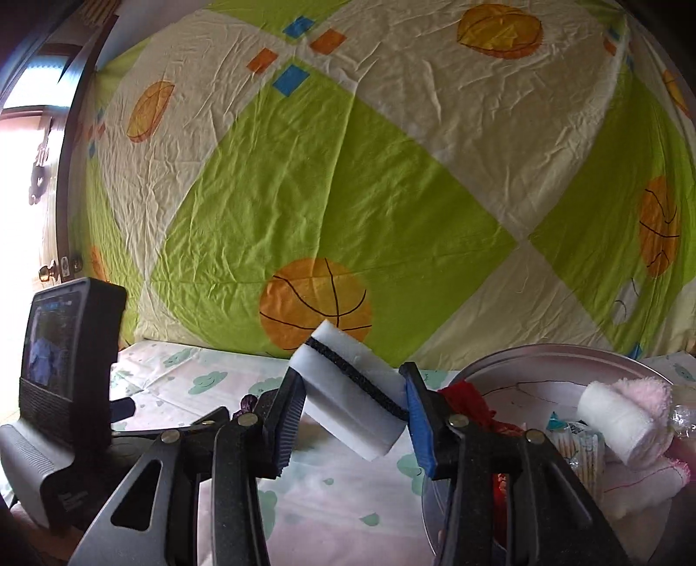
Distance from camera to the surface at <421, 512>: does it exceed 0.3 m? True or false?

False

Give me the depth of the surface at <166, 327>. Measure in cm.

Around 41.8 cm

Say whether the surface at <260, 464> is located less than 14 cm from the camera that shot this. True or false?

True

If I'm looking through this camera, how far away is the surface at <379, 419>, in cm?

Around 10.7 cm

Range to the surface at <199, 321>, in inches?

Around 14.9 in

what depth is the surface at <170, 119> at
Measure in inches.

Around 10.9 in

